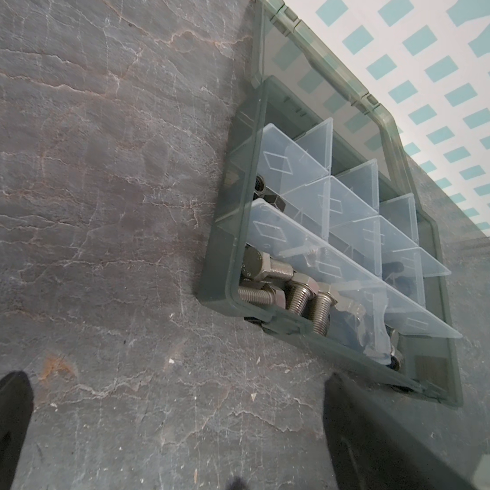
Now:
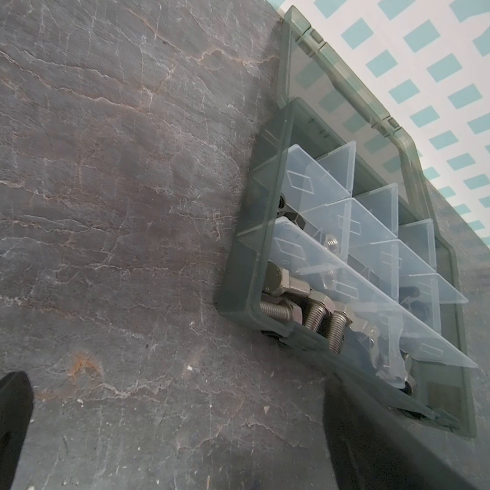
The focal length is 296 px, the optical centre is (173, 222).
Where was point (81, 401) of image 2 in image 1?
[55, 405]
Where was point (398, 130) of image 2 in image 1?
[377, 107]
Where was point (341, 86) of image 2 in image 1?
[318, 65]
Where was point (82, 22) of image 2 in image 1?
[38, 5]
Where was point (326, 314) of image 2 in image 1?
[311, 295]
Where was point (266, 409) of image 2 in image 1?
[253, 396]
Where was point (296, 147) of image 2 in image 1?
[271, 127]
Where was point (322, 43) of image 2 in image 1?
[297, 21]
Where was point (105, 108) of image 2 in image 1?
[67, 95]
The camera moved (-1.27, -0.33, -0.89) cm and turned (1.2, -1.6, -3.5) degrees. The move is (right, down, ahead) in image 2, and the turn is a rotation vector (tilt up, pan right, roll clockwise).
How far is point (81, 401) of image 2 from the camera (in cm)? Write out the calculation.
In image 1: (55, 405)
Lens distortion: small, but non-square pixels can throw off triangulation
Depth by eye ≈ 16.9 cm
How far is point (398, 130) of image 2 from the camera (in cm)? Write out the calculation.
In image 1: (377, 107)
Lens distortion: small, but non-square pixels can throw off triangulation
Depth by eye ≈ 47.8 cm
